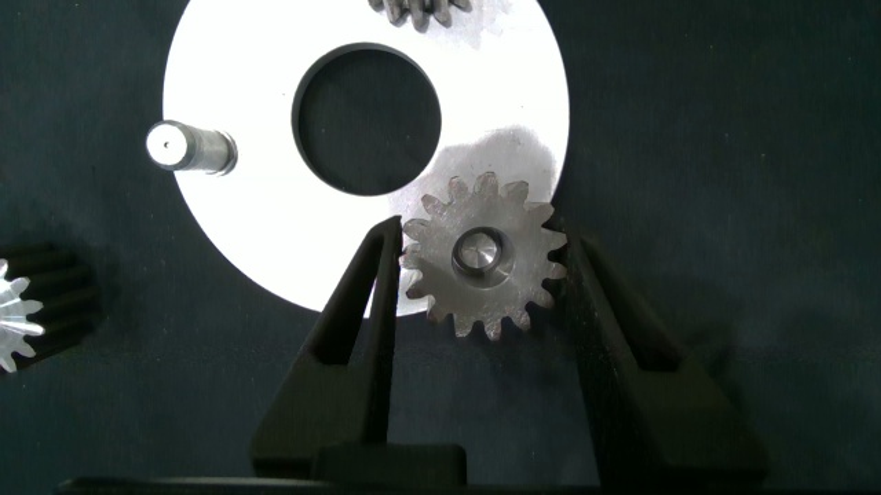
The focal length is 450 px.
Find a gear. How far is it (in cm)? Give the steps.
Pixel: (482, 248)
Edge pixels: (483, 175), (483, 321)
Size in the image = 321 - 175 = 146 px
Actual size ≈ 3.8 cm
Depth = focal length * actual size / size in the image = 450 * 3.8 / 146 = 11.7 cm
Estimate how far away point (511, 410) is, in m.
0.173
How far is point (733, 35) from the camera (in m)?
0.156
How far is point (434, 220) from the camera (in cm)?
11.7
